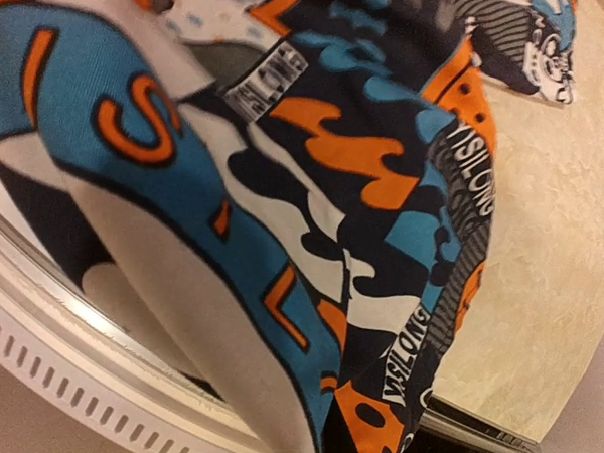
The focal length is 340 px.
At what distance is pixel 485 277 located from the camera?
228 mm

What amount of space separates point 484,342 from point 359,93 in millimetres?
208

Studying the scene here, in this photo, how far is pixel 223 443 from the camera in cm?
19.0

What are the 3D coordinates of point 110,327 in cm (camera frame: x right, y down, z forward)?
(-10.9, 5.7, 16.9)

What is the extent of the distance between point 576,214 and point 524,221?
0.085 metres

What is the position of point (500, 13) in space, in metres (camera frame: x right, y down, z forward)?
(0.156, -0.169, 0.203)

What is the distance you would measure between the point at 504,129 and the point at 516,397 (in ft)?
0.807

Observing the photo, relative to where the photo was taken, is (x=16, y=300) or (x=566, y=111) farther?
(x=566, y=111)

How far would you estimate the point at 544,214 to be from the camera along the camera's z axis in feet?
0.790

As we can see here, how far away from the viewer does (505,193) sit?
227mm

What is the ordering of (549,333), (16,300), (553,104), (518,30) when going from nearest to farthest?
(16,300) → (518,30) → (553,104) → (549,333)

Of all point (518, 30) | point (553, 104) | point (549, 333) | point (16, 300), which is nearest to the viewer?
point (16, 300)

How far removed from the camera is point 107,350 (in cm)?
16.9

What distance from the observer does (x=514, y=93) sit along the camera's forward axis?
22.3cm

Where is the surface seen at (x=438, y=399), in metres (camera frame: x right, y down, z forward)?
(0.105, 0.134, 0.229)

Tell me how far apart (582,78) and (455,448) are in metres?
0.383

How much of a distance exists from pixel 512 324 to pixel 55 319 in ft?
1.086

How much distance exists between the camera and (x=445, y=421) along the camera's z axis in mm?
234

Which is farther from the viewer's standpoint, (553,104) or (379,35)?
(553,104)

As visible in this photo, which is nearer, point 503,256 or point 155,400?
point 155,400

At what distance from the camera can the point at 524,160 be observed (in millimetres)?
230

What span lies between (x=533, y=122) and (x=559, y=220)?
0.092 m

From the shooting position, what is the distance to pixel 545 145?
9.28 inches
